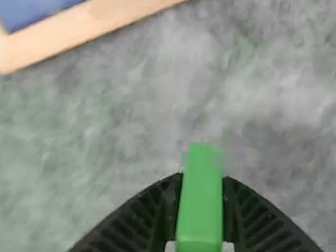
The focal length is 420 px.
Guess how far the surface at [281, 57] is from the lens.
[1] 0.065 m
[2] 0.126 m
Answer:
[2]
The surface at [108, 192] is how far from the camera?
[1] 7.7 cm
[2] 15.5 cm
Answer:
[2]
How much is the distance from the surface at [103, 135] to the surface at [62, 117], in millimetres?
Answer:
14 mm.
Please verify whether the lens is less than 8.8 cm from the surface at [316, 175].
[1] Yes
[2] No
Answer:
[2]
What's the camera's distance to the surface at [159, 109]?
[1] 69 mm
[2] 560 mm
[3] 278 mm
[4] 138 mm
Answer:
[4]
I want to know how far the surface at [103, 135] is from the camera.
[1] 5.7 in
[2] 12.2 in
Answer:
[1]
